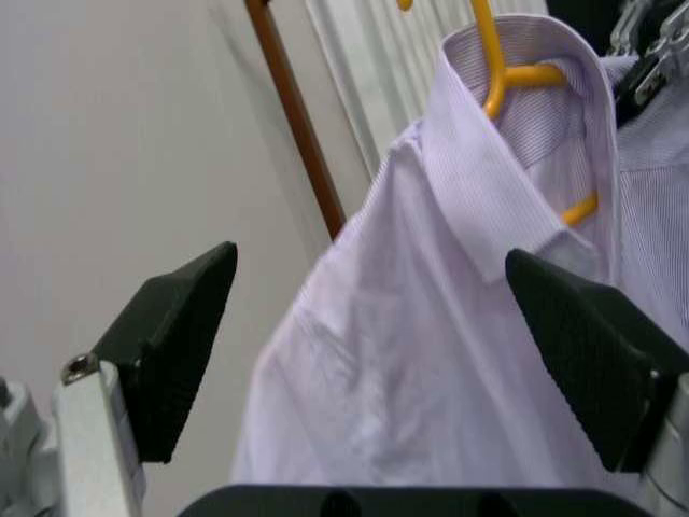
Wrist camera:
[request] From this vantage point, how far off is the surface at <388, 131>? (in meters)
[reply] 1.102 metres
